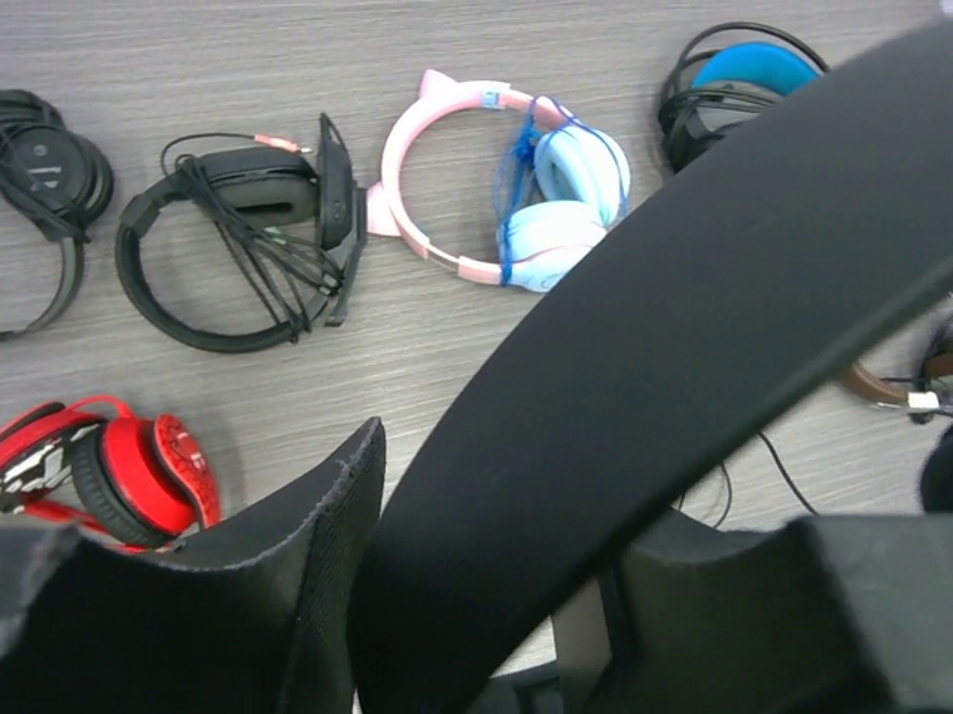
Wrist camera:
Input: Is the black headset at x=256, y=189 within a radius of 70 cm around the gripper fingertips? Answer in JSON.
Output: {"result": true}
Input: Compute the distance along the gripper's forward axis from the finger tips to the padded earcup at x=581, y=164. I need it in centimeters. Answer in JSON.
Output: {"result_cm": 33.4}
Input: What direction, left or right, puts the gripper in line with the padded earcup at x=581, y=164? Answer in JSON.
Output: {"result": "right"}
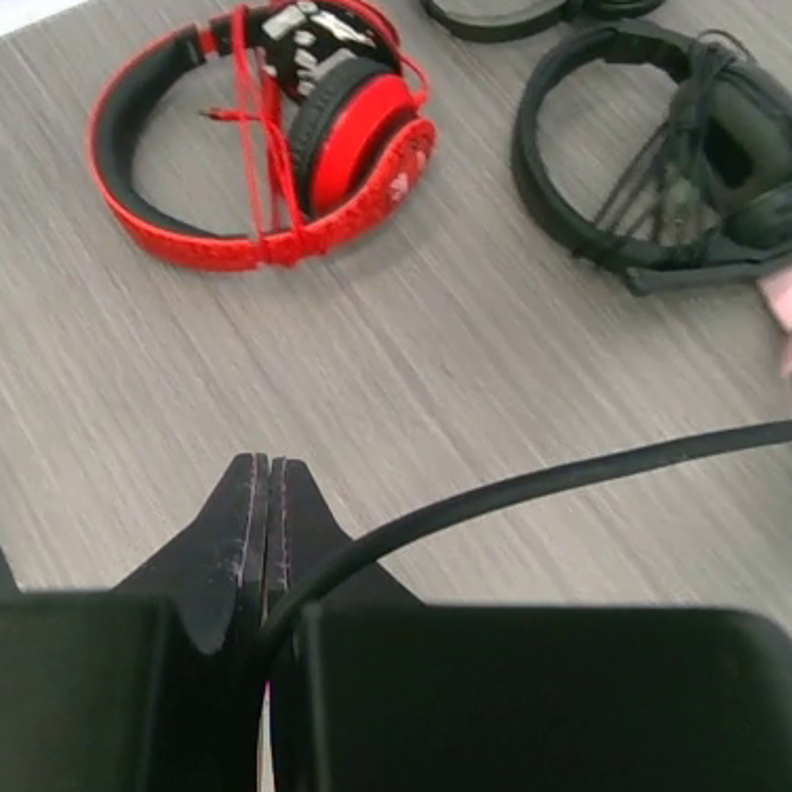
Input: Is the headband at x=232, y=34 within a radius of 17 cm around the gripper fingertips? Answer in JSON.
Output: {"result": false}
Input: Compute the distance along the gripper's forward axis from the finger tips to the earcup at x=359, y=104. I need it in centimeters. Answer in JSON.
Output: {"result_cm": 28.9}
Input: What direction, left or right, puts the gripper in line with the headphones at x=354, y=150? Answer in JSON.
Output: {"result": "right"}
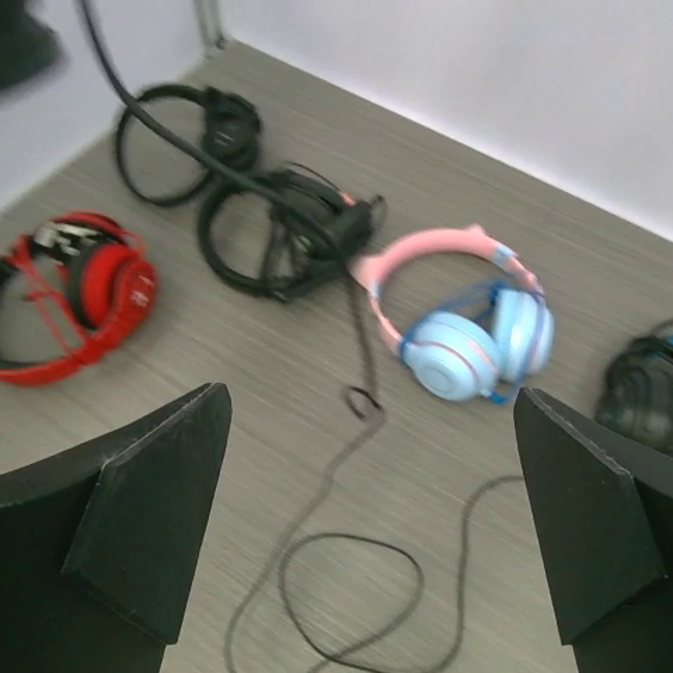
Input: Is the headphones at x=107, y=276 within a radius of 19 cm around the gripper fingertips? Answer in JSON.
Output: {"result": false}
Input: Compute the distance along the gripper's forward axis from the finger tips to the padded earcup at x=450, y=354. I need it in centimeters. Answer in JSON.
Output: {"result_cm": 22.4}
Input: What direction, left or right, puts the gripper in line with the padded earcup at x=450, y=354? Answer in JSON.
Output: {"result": "right"}
